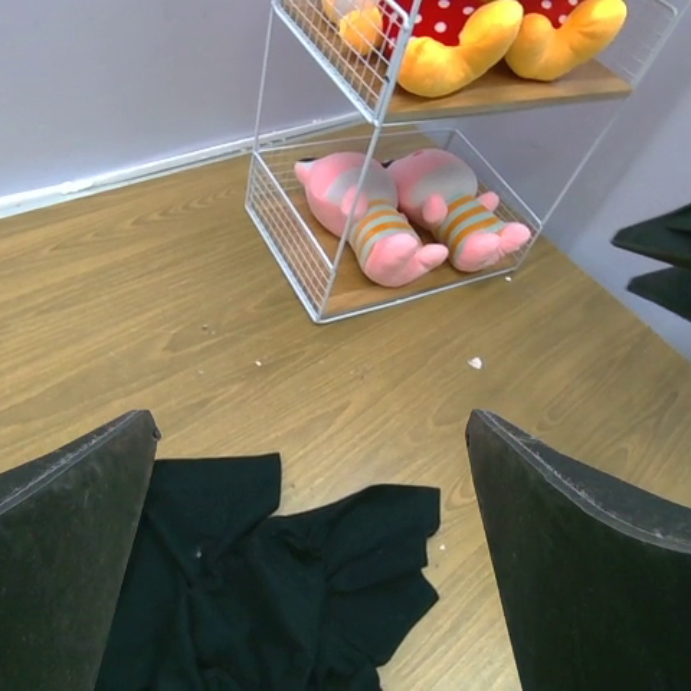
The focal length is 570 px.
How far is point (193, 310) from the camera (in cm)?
58.6
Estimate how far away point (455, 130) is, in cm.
88.9
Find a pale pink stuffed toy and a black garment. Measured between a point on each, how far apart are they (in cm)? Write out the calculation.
Pale pink stuffed toy: at (393, 258), depth ≈ 58.4 cm
Black garment: at (239, 601), depth ≈ 40.7 cm
Gap in the image plane ≈ 30.7 cm
Depth gap = 58.4 - 40.7 = 17.7 cm
Straight-line distance = √(gap in the image plane² + depth gap²) = √(30.7² + 17.7²) = 35.4 cm
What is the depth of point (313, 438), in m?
0.53
